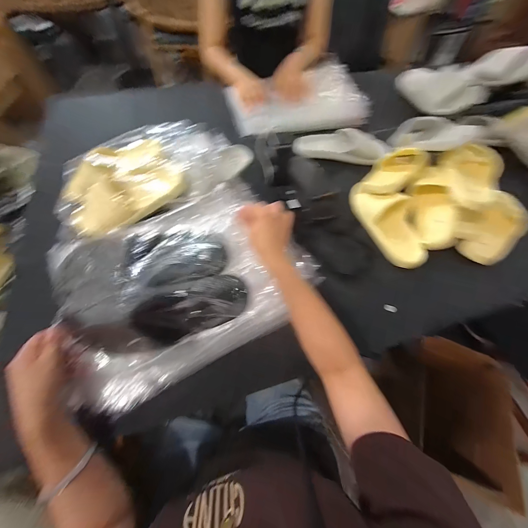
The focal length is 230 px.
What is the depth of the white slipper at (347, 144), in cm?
66.1
